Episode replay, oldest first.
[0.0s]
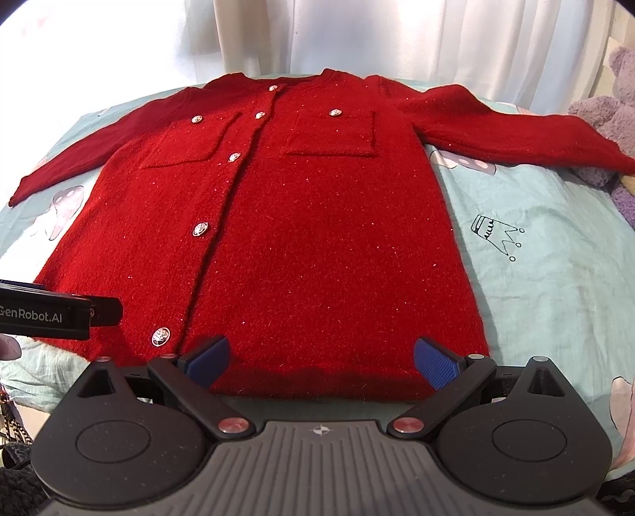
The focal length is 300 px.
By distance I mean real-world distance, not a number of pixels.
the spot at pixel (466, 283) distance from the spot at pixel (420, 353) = 12 centimetres.
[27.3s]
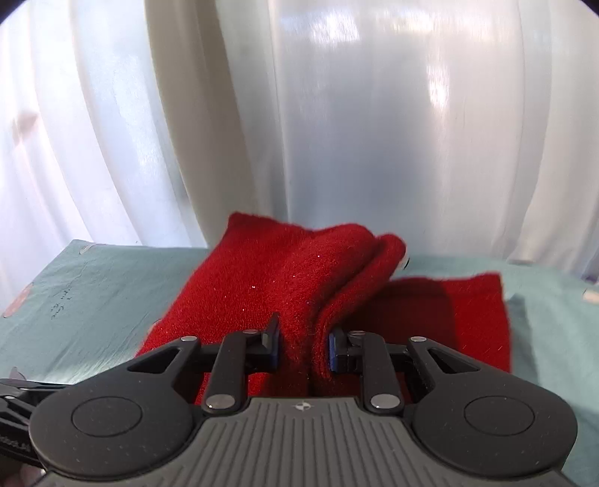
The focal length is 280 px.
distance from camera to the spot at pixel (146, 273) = 39 centimetres.
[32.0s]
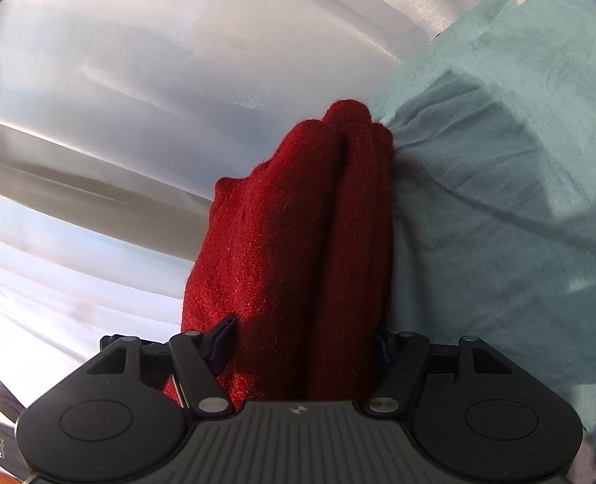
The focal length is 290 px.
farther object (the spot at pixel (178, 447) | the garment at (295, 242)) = The garment at (295, 242).
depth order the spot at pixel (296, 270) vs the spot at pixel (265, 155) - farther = The spot at pixel (265, 155).
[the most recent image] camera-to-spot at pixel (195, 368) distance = 7 centimetres.
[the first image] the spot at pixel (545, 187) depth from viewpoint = 28 centimetres.
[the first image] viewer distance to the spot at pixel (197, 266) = 24 centimetres.
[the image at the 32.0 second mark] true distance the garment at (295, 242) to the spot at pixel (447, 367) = 7 centimetres.
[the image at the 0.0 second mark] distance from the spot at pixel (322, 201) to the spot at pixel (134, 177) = 27 centimetres.
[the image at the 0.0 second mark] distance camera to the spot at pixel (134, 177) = 33 centimetres.
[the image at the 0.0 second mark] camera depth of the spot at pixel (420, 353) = 13 centimetres.
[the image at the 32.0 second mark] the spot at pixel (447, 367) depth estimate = 8 centimetres.
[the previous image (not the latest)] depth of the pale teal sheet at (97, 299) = 35 centimetres.
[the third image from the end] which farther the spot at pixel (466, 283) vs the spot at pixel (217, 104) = The spot at pixel (217, 104).
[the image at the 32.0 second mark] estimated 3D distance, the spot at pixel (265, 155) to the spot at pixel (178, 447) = 36 centimetres.
